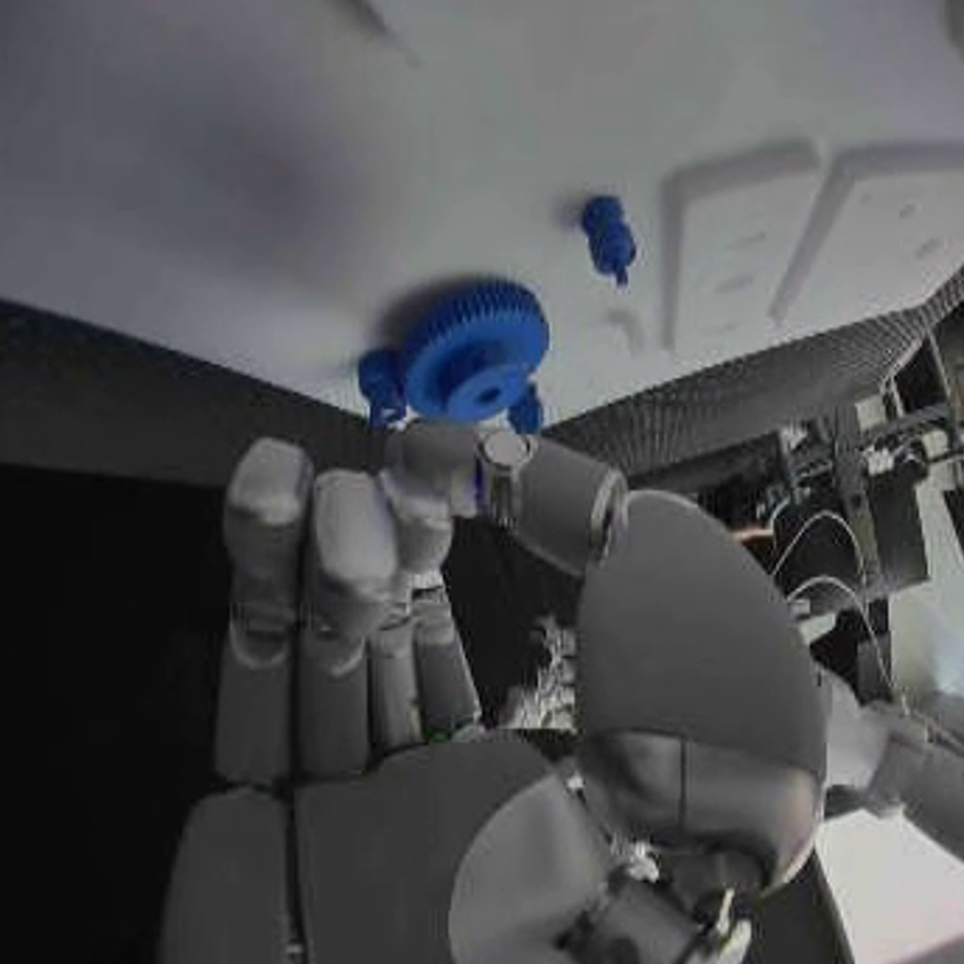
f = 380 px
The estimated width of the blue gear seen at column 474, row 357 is 2.2in.
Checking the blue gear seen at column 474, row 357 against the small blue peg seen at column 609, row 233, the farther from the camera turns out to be the blue gear.
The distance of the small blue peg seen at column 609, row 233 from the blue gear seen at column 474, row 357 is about 2.2in.
